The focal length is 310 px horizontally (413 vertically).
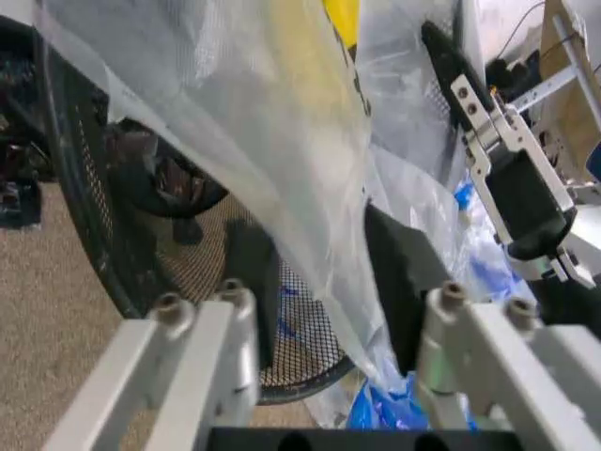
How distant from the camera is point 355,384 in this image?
523 millimetres

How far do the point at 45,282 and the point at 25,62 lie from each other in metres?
0.207

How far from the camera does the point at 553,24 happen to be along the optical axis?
4.411 feet

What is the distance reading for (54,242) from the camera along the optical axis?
358 mm

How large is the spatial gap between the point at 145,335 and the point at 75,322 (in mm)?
361

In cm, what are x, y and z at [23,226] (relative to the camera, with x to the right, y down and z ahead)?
(-31.4, -0.2, 33.9)

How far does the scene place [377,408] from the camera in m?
0.498

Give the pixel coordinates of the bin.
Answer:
(104,201)

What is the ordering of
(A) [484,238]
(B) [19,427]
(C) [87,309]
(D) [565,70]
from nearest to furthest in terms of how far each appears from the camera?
(B) [19,427], (C) [87,309], (A) [484,238], (D) [565,70]

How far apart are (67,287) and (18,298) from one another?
0.043m

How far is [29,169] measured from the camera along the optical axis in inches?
13.89

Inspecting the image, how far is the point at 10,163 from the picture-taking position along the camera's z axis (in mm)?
339

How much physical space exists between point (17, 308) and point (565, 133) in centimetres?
321.5

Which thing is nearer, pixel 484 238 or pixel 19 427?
pixel 19 427

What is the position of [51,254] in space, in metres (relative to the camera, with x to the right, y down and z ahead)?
(-0.293, 0.022, 0.352)

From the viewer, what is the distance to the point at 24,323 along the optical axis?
12.56 inches

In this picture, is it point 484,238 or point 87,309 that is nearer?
point 87,309

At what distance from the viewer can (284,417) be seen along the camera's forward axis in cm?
53.7
